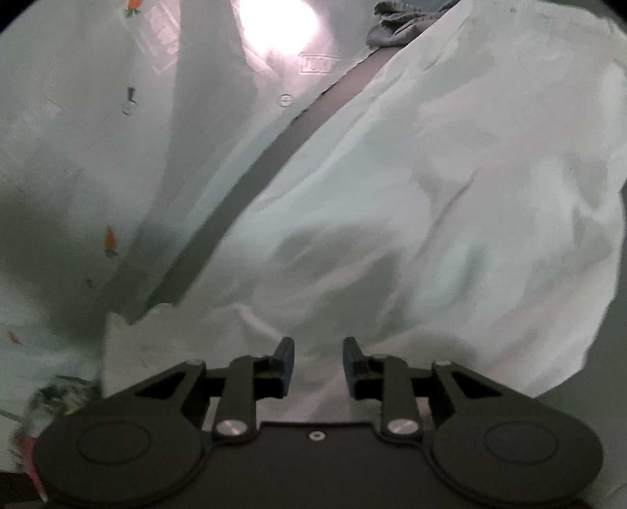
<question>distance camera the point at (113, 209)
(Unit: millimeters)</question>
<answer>It's 460 millimeters away.</answer>
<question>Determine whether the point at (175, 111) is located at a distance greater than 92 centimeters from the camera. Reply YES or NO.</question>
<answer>NO.</answer>
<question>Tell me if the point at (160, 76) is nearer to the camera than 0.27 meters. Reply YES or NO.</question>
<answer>NO.</answer>
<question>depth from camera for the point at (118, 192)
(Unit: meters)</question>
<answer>It's 0.448 meters away.</answer>
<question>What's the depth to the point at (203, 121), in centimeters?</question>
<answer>Estimated at 45.1 centimeters.</answer>
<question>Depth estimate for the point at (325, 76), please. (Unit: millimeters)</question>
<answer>Its depth is about 489 millimeters.</answer>
